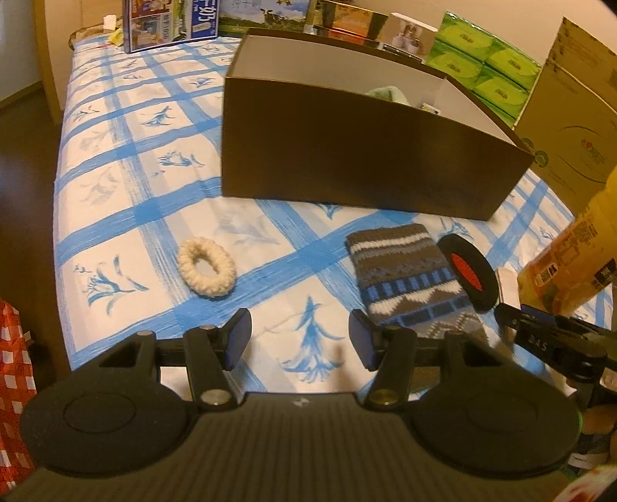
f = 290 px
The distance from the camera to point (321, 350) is 19 centimeters.
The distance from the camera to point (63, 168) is 26 centimeters.
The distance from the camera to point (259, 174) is 25 centimeters.
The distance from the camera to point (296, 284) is 22 centimeters.
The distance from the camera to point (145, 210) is 24 centimeters.
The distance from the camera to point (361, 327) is 12 centimeters.
